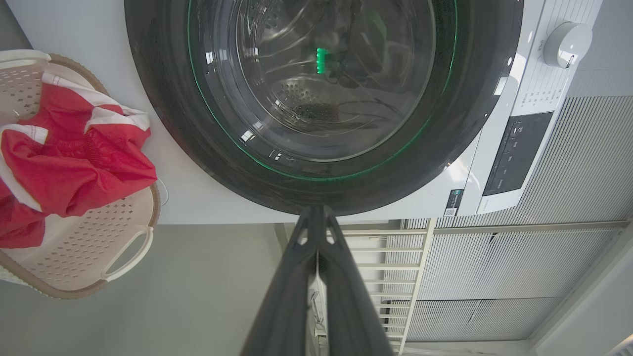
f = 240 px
> How far are the spot at pixel (80, 125) and the door at (198, 149) from each other in centimeters? A rough figure will do. Tell me briefly.
About 15cm apart.
> How far are the spot at pixel (504, 57) and the spot at pixel (94, 81) from each other in centimeters? A rough figure will do. Tell me briefly.
About 56cm apart.
> How far are the spot at pixel (538, 55) and the spot at pixel (473, 56) from each other in centimeters? A rough figure will do. Tell me briefly.
About 12cm apart.
> How far are the spot at pixel (118, 295) and the spot at pixel (243, 198) from each other in centimeters? A rough figure will do. Tell me briefly.
About 34cm apart.
